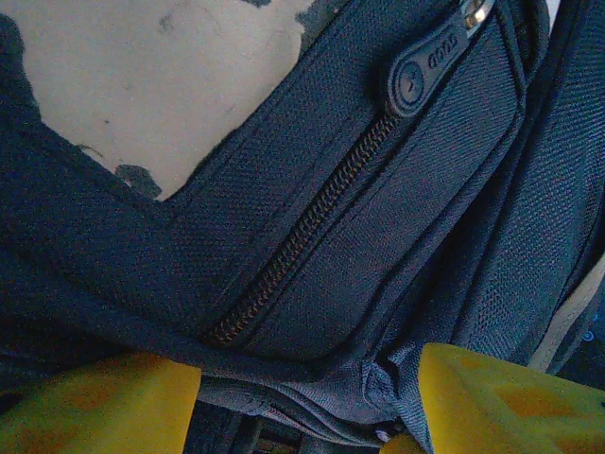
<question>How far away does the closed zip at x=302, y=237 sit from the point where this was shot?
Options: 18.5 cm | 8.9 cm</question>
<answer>8.9 cm</answer>
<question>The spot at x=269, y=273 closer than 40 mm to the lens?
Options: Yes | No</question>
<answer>No</answer>
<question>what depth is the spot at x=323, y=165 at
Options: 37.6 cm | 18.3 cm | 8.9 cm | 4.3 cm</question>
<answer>8.9 cm</answer>
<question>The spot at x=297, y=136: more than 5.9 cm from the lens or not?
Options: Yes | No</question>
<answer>Yes</answer>
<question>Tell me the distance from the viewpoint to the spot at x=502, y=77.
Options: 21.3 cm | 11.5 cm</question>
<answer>11.5 cm</answer>
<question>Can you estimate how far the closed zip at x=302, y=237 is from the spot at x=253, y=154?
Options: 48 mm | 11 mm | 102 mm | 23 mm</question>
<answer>23 mm</answer>
